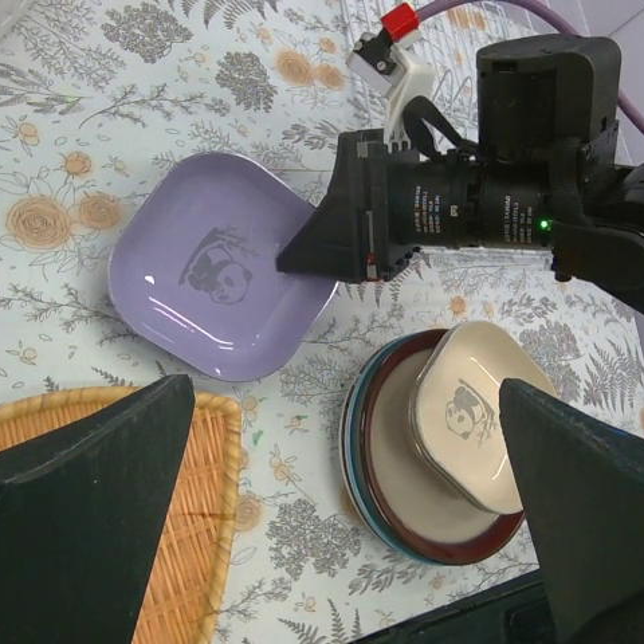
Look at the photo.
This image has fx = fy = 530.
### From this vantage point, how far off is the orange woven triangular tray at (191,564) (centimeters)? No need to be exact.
35 cm

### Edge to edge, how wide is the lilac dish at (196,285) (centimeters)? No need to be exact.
15 cm

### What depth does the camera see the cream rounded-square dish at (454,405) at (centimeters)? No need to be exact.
47 cm

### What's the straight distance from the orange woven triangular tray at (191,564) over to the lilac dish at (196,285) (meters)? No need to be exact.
0.20 m

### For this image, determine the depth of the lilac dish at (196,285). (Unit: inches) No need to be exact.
16 in

